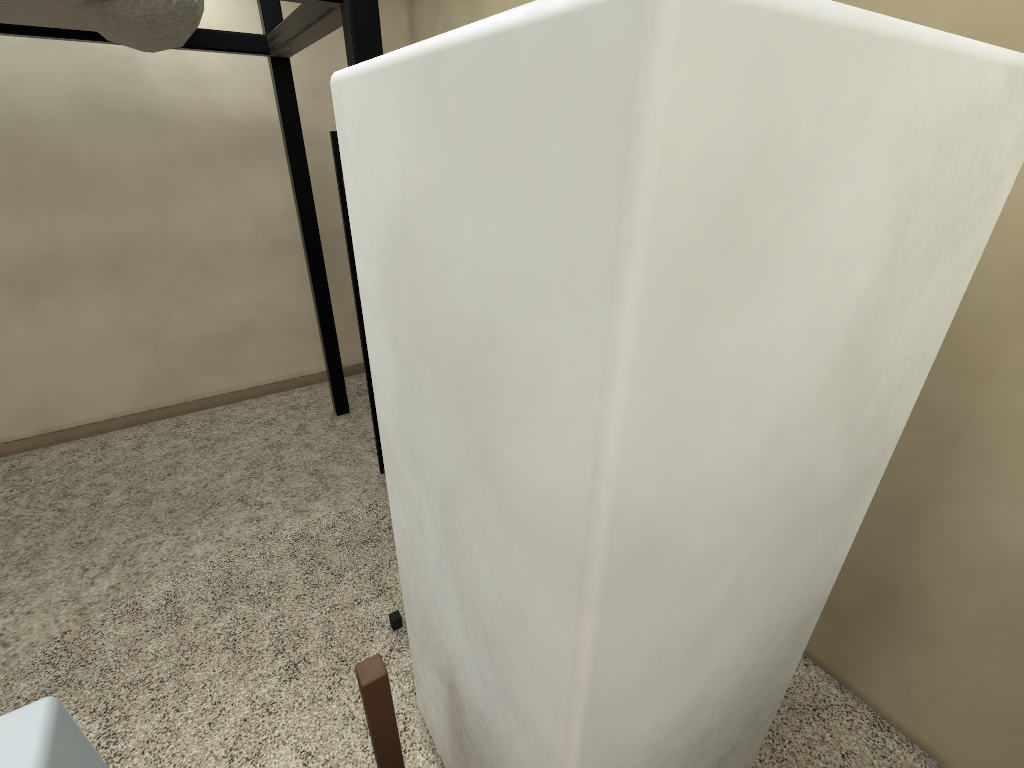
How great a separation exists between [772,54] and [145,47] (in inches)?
85.84

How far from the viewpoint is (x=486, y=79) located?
42.1 centimetres

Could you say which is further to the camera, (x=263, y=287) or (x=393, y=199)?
(x=263, y=287)

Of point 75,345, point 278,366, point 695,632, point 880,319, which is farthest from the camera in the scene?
point 278,366

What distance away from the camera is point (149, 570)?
6.852ft

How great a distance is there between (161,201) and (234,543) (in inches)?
78.79

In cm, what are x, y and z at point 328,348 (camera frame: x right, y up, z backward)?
(-115.1, 22.3, -302.0)

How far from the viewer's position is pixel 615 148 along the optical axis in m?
0.319

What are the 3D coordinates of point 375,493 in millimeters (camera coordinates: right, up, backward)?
(-722, -579, -2548)

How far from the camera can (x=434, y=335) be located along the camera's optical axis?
66.9 cm

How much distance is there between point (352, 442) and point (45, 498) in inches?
60.14

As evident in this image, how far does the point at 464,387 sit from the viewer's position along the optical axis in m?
0.625

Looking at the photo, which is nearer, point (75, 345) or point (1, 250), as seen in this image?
point (1, 250)

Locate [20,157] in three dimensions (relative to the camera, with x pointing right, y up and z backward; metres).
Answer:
(-2.452, 1.130, -2.402)

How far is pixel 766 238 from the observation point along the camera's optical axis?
0.411 meters

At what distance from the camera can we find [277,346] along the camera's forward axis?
342.1cm

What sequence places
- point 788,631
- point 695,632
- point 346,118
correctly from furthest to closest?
point 788,631 → point 346,118 → point 695,632

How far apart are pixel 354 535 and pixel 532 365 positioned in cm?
209.6

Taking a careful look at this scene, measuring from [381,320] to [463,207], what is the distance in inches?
16.00

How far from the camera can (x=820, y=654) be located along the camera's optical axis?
1714 millimetres

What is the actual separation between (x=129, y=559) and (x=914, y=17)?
325.8 cm

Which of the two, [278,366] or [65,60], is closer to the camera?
[65,60]

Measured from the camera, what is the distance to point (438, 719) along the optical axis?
1.337 meters
